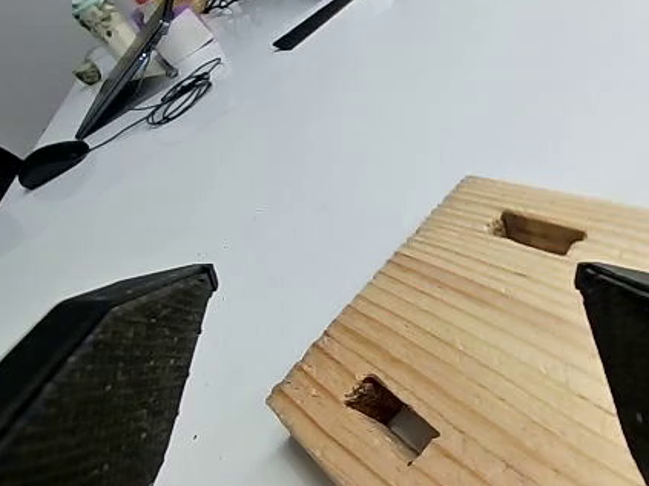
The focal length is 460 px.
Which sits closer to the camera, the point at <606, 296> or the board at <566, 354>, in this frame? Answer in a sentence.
Comparing the point at <606, 296> with the board at <566, 354>, the nearer to the camera is the point at <606, 296>.

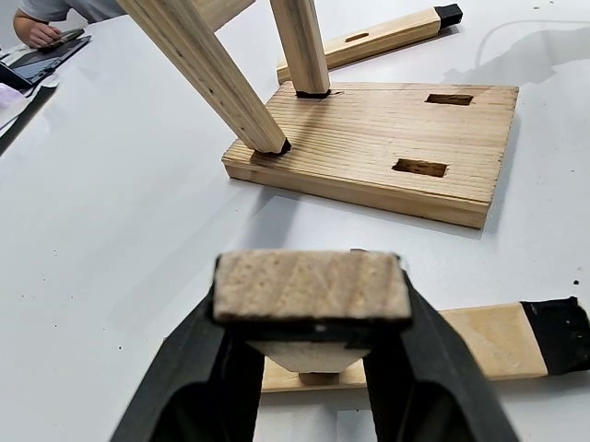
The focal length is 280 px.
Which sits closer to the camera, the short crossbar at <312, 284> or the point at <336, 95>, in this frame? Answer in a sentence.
Comparing the short crossbar at <312, 284> with the point at <336, 95>, the nearer to the camera is the short crossbar at <312, 284>.

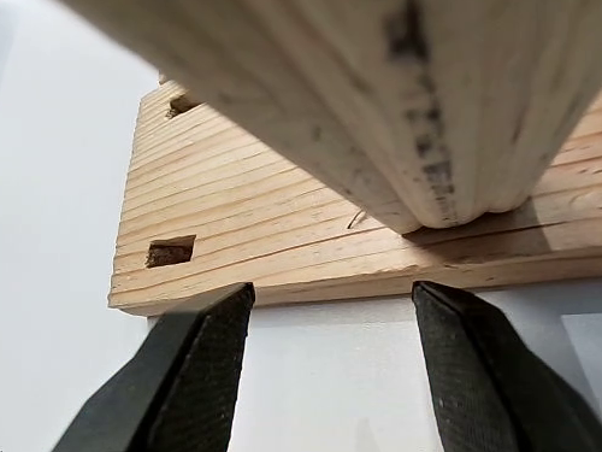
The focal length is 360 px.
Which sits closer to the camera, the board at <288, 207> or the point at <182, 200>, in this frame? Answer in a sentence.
Comparing the board at <288, 207> with the point at <182, 200>, the nearer to the camera is the board at <288, 207>.

